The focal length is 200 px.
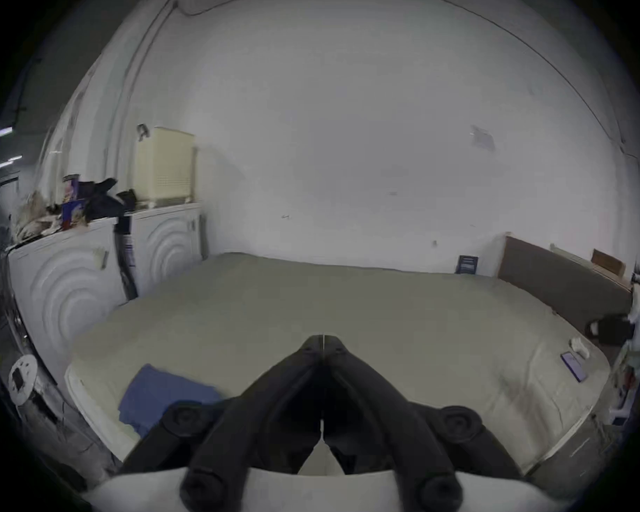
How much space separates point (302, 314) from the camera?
2.142 feet

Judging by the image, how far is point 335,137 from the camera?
104.5cm

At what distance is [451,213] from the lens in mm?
1074

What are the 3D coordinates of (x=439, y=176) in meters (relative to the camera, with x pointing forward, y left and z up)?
(1.023, -0.738, 0.497)

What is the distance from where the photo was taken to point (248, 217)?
124.9 cm

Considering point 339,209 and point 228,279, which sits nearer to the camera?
point 228,279

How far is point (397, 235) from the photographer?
1.163 meters

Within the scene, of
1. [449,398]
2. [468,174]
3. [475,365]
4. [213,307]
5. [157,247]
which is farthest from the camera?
[468,174]

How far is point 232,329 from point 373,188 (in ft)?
3.365

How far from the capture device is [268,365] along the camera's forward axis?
0.423 metres

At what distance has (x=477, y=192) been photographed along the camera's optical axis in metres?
1.003

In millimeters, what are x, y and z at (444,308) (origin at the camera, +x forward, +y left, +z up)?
(702, -518, -222)

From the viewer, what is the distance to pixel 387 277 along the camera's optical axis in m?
1.043

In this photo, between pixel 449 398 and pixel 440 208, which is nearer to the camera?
pixel 449 398

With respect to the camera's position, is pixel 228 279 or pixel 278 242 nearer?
pixel 228 279

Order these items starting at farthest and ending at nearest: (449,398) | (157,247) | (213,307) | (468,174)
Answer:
1. (468,174)
2. (157,247)
3. (213,307)
4. (449,398)

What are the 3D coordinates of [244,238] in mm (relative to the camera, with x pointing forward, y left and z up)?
(1293, 516, 118)

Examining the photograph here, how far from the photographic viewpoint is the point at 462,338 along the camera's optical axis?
1.673 ft

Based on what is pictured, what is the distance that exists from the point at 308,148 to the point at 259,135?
13.44 inches

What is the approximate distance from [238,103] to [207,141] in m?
0.349

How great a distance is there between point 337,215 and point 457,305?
2.695 feet

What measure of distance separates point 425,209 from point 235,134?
1.337m

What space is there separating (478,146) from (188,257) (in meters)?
2.047
